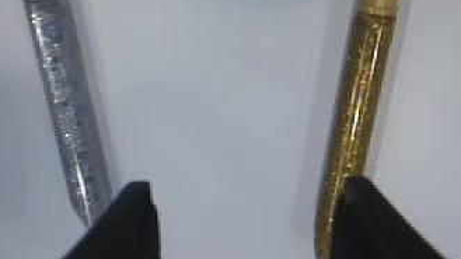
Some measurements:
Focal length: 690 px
If a laser dot intended for the gold glitter glue tube at (372, 32) fell on the silver glitter glue tube at (59, 60), would the dot be off to the left or right of where it should be? left
If this image is rotated 90 degrees counterclockwise, would the gold glitter glue tube at (372, 32) end up above or below the gripper? above
